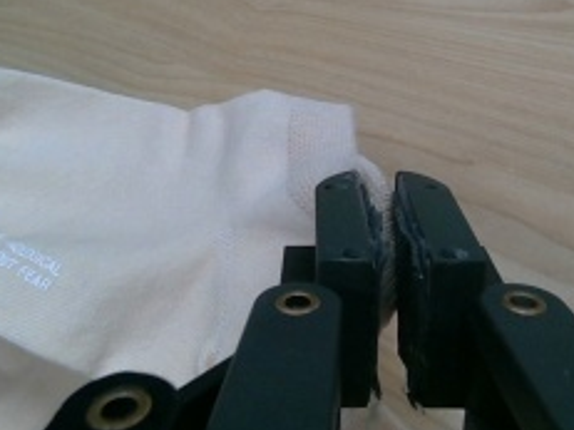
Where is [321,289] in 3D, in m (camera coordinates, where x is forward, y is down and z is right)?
(0.075, 0.010, 0.005)

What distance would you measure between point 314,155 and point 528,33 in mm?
144

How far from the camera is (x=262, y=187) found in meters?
0.122

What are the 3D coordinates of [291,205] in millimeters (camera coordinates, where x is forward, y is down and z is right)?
(117, -2, 1)

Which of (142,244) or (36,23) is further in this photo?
(36,23)

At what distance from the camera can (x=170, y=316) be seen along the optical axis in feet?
0.374

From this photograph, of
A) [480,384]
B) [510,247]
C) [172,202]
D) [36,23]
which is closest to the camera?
[480,384]

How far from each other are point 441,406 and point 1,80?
0.540 feet

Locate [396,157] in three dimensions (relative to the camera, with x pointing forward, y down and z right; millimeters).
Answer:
(197, -21, 41)

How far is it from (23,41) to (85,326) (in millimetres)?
268

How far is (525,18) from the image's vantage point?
8.56 inches

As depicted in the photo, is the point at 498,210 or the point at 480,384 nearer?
the point at 480,384

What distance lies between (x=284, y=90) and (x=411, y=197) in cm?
15.2

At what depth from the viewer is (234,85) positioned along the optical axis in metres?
0.246

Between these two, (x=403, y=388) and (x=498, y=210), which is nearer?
(x=403, y=388)

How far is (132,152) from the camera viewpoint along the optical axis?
0.521 feet

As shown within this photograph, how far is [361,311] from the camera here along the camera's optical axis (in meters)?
0.078

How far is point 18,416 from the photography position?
0.587 ft

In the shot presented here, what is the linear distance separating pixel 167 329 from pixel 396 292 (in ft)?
0.159

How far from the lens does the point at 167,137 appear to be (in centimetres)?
15.7

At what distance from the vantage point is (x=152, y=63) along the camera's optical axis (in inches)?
10.80

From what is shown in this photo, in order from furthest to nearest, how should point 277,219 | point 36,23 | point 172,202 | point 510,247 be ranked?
point 36,23
point 510,247
point 172,202
point 277,219

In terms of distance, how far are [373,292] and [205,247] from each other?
0.052 m
